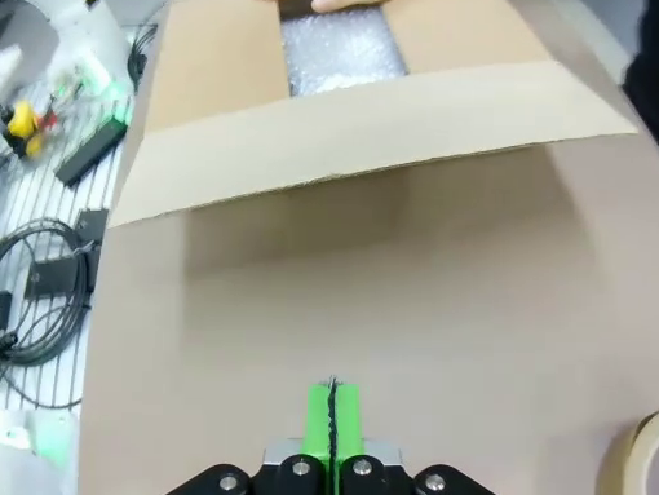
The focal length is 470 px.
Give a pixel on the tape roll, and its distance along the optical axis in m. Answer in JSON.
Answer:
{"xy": [636, 487], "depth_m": 0.224}

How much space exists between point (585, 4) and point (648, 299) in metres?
2.47

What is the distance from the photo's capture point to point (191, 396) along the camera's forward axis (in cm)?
34.7

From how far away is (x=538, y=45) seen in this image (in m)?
0.36

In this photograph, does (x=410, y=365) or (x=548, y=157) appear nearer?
(x=410, y=365)

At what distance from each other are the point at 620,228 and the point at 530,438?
21.2 centimetres

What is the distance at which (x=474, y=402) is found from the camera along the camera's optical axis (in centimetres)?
31.7

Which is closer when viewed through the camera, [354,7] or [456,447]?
[456,447]

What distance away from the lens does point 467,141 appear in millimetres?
265

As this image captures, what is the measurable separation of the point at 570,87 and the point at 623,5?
2599 millimetres

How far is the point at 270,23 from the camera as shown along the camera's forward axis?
1.377ft

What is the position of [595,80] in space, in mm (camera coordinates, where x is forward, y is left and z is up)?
(473, -317, 204)

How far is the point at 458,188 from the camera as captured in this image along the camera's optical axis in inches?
16.34

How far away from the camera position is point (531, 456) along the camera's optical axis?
0.950 feet

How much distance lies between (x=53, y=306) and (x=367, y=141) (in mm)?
528

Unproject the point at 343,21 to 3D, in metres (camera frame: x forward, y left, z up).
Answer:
(0.435, -0.015, 0.229)

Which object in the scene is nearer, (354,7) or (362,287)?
(362,287)

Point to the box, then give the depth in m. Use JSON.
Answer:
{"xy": [411, 270], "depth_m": 0.378}

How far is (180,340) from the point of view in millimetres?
373
